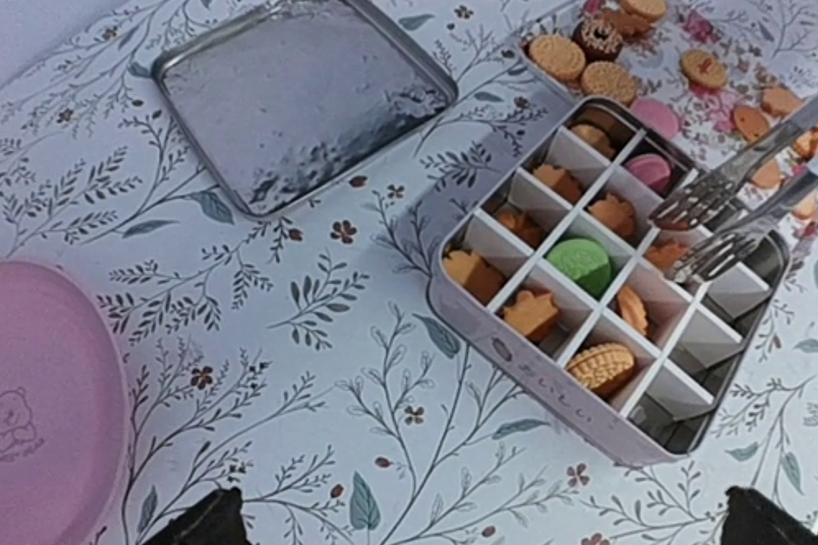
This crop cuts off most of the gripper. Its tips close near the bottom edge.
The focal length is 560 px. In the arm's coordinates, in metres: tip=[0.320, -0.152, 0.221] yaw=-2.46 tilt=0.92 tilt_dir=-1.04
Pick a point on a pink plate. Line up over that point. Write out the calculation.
Pink plate: pixel (45, 416)
Where the gripper would land: (411, 511)
Offset right in the image: about -0.230 m
Offset up in the image: about 0.027 m
Image right, in the arm's axes = (cos(yaw), sin(yaw)) = (cos(-2.46), sin(-2.46)) = (-0.777, -0.630)
Image up, in the arm's axes = (-sin(yaw), cos(yaw)) = (0.630, -0.777)
Move = offset right * image right + offset up * image up = -0.230 * (-0.777, -0.630) + 0.027 * (0.630, -0.777) = (0.196, 0.124) m
New position = tip + move = (0.320, -0.152) + (0.196, 0.124) = (0.516, -0.028) m
Distance to move = sqrt(0.196^2 + 0.124^2) = 0.232 m
Lined up to begin with (within 0.02 m)? 0.232 >= 0.02, so no
